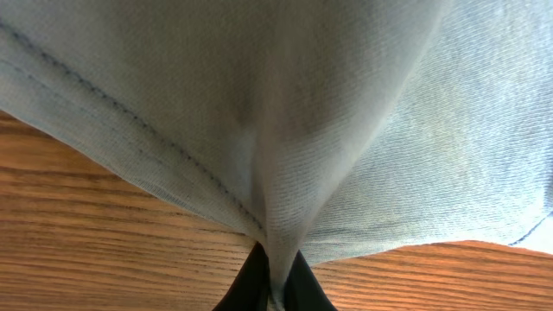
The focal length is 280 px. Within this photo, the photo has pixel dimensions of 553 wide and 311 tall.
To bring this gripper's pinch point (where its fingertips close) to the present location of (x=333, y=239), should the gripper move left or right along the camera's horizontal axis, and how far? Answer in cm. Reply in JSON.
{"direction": "right", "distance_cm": 1.9}

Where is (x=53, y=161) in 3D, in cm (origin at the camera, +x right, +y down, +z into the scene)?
(-6.1, 0.2, 7.6)

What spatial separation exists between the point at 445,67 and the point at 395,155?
2.5cm

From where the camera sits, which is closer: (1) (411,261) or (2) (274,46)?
(2) (274,46)

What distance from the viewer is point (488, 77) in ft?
0.23

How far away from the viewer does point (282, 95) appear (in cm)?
6.7

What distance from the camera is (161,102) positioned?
0.07 meters

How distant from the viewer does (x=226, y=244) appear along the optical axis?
0.309 feet

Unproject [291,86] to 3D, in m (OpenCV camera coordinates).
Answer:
(0.003, -0.016, 0.066)

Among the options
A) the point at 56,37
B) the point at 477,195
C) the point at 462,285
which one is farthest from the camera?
the point at 462,285

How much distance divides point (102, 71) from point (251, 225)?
57 mm

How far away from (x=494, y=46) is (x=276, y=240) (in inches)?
2.95

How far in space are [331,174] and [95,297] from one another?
10.7 centimetres

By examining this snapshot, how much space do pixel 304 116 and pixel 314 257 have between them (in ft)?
0.18

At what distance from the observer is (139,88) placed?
6.6cm

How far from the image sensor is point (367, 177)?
8.2 centimetres

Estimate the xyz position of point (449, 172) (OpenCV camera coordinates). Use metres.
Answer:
(0.050, 0.005, 0.081)

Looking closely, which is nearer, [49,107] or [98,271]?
[49,107]

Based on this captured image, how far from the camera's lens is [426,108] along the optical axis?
0.07 meters

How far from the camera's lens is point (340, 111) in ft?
0.22

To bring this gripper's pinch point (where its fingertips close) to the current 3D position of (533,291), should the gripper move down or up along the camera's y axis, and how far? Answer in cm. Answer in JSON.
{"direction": "down", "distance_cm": 2.0}

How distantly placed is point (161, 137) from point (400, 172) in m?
0.07

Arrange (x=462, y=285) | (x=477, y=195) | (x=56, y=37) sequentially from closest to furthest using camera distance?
(x=56, y=37) → (x=477, y=195) → (x=462, y=285)

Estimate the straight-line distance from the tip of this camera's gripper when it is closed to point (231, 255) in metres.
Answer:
0.01

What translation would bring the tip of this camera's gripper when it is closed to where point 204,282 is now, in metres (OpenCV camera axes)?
(-0.027, 0.014, 0.010)

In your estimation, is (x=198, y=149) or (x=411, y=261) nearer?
(x=198, y=149)

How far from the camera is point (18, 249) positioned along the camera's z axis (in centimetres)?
9.5
